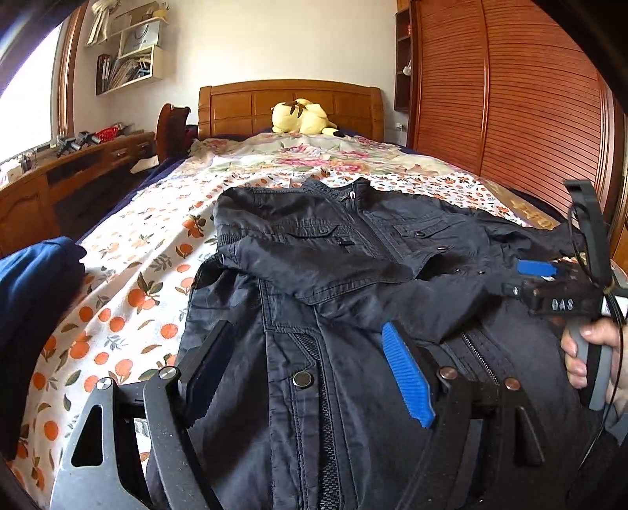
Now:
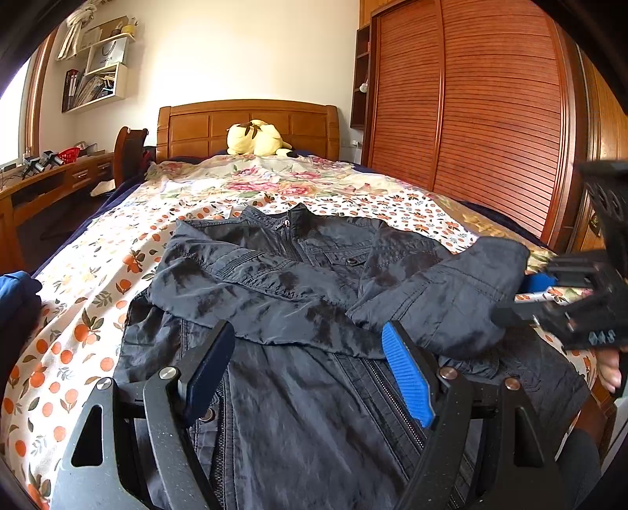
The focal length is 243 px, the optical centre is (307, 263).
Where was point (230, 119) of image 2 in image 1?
[274, 98]
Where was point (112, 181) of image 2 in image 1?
[154, 158]
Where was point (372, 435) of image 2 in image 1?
hidden
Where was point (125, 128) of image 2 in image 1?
[167, 105]
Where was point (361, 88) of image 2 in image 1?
[405, 71]
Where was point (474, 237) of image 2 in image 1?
[523, 223]
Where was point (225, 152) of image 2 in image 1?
[270, 130]
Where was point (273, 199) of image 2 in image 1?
[329, 174]
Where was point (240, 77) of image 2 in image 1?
[282, 57]
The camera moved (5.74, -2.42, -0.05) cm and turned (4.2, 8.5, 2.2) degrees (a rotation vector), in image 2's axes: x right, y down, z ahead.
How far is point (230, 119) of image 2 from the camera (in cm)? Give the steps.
Same point in image 1: (274, 98)
Lens distortion: too large to triangulate
Estimated depth ≈ 150.4 cm
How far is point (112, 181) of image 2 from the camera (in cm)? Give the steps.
Same point in image 1: (154, 158)
Lens distortion: too large to triangulate
Estimated depth ≈ 107.5 cm
